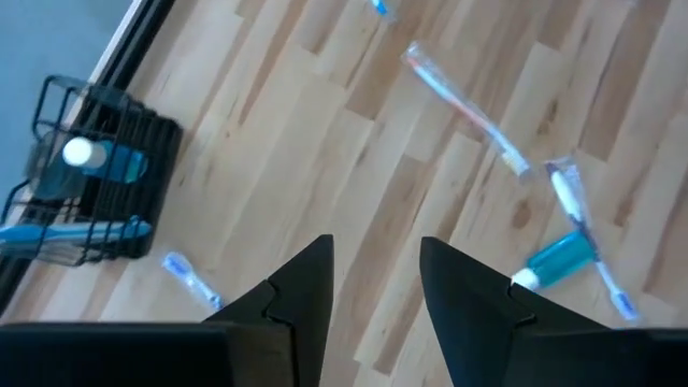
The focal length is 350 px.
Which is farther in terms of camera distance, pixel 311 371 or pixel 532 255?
pixel 532 255

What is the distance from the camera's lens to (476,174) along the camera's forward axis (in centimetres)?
40.0

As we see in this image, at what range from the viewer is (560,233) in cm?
39.6

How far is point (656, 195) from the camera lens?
0.40 m

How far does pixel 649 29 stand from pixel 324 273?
21.82 inches

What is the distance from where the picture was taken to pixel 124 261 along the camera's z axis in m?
0.38

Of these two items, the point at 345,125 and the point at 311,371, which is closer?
the point at 311,371

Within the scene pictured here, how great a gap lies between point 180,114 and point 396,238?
28.4cm

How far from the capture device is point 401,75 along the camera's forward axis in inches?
16.09

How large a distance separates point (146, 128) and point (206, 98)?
0.07 m

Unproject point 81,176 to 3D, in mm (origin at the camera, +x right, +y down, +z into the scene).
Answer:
(-247, -19, 321)

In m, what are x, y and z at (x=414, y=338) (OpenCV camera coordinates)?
(0.075, 0.155, 0.381)

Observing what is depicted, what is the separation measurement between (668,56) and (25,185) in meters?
0.69

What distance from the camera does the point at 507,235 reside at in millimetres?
394

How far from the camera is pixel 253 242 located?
0.39 metres

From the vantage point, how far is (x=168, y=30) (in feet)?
1.33
